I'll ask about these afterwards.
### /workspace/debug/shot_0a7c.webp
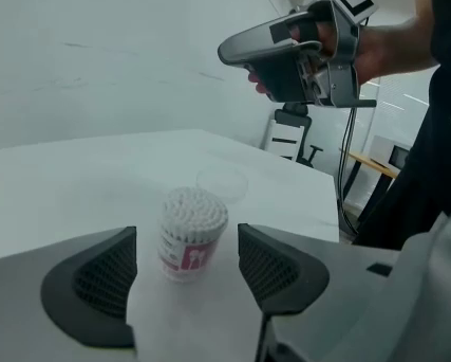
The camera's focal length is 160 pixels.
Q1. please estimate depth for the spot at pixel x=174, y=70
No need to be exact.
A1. About 668 mm.

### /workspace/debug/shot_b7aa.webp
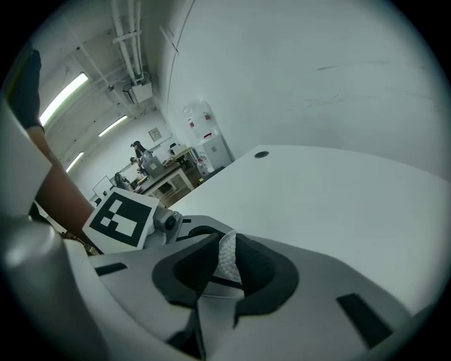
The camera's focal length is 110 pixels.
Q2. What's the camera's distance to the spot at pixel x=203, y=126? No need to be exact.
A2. About 1188 mm.

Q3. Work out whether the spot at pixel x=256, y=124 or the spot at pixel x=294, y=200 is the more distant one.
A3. The spot at pixel x=256, y=124.

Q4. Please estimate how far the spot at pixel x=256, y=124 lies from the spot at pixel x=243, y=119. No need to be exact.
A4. About 146 mm.

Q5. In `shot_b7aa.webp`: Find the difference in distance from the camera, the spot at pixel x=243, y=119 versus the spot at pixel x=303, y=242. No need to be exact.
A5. About 689 mm.

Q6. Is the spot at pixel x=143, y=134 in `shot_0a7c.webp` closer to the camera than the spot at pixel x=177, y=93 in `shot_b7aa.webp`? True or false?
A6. True.

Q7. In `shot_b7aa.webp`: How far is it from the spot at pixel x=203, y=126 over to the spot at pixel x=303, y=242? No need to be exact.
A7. About 1358 mm.

